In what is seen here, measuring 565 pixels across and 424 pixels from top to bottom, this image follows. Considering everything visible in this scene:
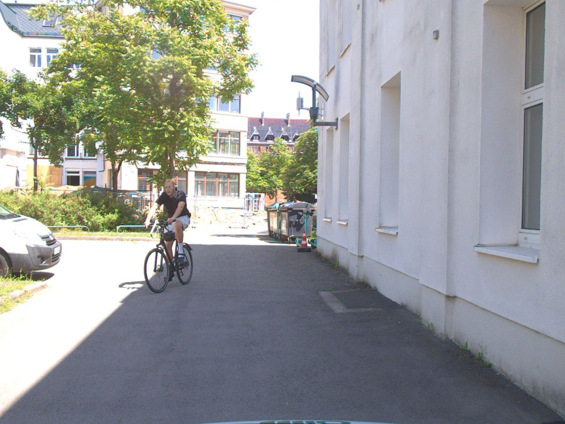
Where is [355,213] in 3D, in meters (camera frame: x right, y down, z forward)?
(1.42, 0.02, 11.06)

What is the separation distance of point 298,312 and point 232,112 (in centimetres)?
5322

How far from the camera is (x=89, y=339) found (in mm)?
6424

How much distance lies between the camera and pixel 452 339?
6.17 m

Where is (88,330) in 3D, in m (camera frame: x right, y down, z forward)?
(-2.31, 1.35, 6.78)

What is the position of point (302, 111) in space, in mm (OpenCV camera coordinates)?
(572, -2679, 15909)

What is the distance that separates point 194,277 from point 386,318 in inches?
178

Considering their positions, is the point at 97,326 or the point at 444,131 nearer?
the point at 444,131

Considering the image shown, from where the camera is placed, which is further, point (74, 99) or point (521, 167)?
point (74, 99)

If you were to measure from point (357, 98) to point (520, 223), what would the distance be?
19.0 feet

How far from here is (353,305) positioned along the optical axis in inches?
327

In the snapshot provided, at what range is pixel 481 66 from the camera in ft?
18.4

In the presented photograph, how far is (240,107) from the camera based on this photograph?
59.7 metres

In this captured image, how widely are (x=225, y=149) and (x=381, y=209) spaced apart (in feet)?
182

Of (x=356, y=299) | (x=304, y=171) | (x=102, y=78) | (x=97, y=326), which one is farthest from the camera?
(x=304, y=171)

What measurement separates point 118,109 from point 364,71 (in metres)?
17.5

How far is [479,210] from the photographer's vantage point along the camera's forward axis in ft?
18.7

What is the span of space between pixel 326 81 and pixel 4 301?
1024 centimetres

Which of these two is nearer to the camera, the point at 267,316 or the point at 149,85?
the point at 267,316

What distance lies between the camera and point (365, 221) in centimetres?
1062

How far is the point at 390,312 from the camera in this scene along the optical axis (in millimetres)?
7604

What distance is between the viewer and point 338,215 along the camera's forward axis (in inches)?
528

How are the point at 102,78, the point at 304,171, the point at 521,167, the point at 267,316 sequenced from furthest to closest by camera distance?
the point at 304,171
the point at 102,78
the point at 267,316
the point at 521,167
